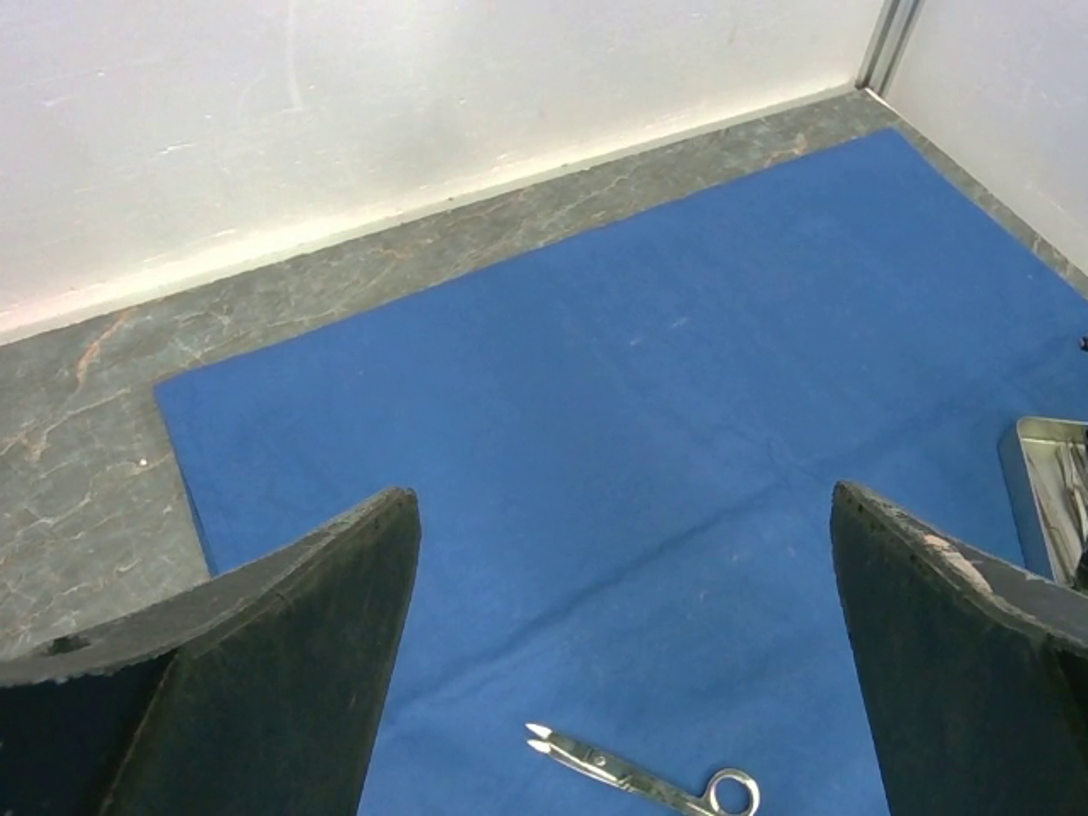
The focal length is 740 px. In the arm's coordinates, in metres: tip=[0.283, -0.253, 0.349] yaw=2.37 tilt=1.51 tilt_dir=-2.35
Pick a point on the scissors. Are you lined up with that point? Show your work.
Scissors: pixel (582, 757)
Spot straight below the gripper: (582, 784)
Error right in the image ≈ -0.001 m
Error up in the image ≈ 0.015 m
Image right, in the arm's axes = (cos(yaw), sin(yaw)) = (cos(2.37), sin(2.37)) = (-0.717, 0.697)
Image up, in the arm's axes = (-sin(yaw), cos(yaw)) = (-0.697, -0.717)
Move = error right × image right + error up × image up = -0.001 × (-0.717, 0.697) + 0.015 × (-0.697, -0.717) = (-0.010, -0.011) m
New position = tip + move = (0.283, -0.253) + (-0.010, -0.011) = (0.273, -0.264) m
Distance to move = √((-0.010)² + (-0.011)²) = 0.015 m
Lined up (within 0.02 m)? 0.015 < 0.02, so yes
